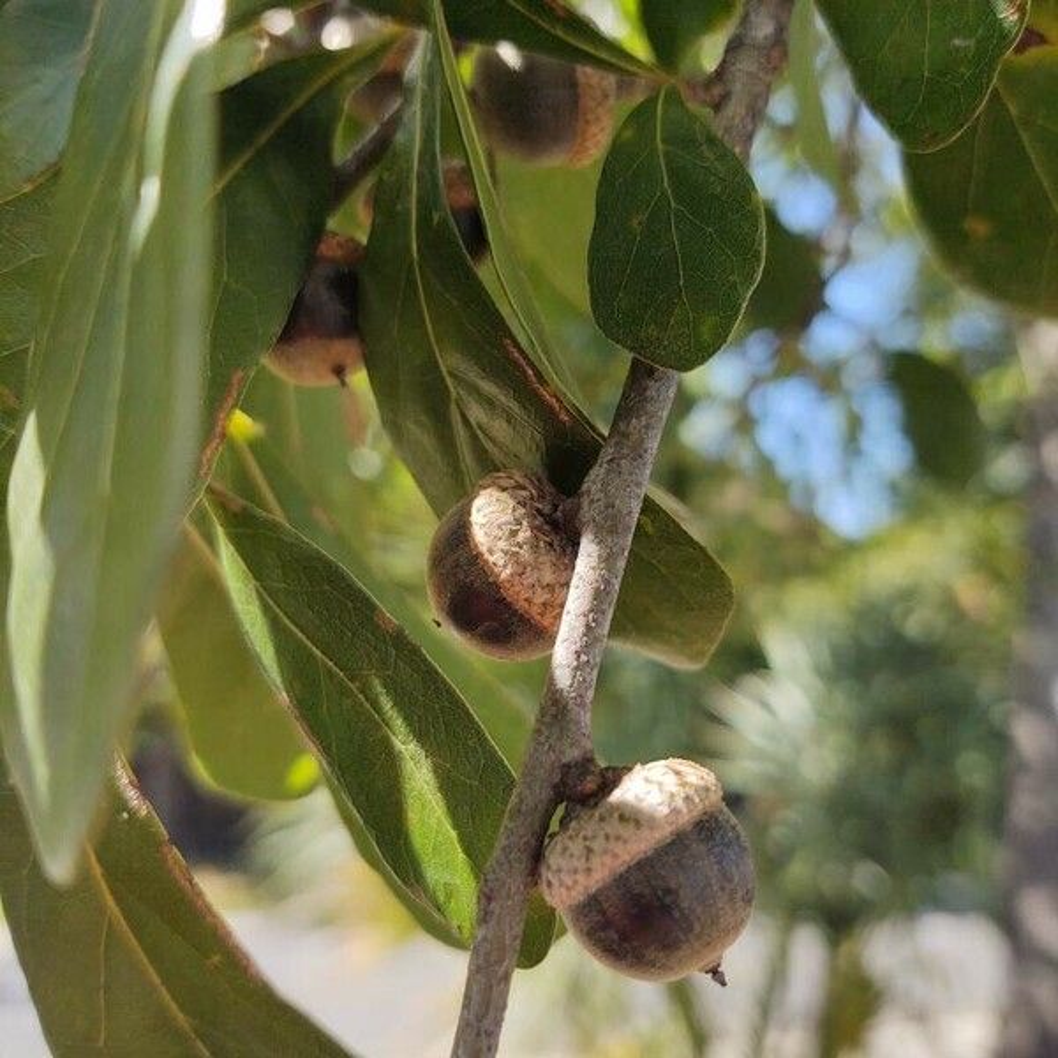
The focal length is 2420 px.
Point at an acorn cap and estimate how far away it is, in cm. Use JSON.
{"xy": [625, 827], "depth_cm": 13.7}
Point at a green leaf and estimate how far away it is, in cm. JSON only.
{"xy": [498, 392], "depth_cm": 16.2}
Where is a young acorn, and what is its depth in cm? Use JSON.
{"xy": [653, 873], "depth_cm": 14.2}
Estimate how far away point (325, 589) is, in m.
0.164
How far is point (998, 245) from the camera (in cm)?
19.5
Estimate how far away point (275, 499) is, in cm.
20.8
